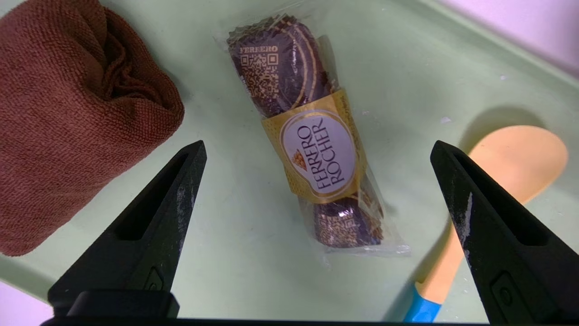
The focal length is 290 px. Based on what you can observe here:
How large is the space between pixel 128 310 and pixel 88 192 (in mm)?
118

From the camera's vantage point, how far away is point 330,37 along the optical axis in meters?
0.141

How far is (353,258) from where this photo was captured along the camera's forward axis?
17.5 cm

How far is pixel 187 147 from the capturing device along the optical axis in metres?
0.111

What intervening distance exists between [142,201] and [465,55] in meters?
0.147

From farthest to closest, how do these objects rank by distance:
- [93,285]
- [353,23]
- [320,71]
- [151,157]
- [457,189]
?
1. [151,157]
2. [353,23]
3. [320,71]
4. [457,189]
5. [93,285]

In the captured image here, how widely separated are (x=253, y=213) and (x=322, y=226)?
0.172 feet

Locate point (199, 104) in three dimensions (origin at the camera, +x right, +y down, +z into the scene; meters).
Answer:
(-0.050, -0.033, 0.159)

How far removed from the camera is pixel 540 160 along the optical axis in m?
0.138

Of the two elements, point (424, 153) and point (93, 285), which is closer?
point (93, 285)

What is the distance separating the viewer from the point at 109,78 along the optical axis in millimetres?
128

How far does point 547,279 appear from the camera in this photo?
6.1 cm

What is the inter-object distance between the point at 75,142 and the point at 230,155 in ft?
0.237

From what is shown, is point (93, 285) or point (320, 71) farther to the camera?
point (320, 71)

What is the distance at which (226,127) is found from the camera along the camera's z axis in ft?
0.527

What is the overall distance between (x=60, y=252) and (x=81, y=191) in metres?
0.101

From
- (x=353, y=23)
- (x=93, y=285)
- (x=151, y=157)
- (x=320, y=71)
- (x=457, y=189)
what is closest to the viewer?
(x=93, y=285)

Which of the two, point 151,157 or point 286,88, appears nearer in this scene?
point 286,88

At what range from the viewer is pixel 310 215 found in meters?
0.141

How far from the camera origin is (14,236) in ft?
0.468

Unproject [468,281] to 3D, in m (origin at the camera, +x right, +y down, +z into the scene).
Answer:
(0.103, 0.068, 0.170)

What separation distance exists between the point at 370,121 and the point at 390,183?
3.6 centimetres

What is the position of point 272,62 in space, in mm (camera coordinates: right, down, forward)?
(-8, -41, 116)
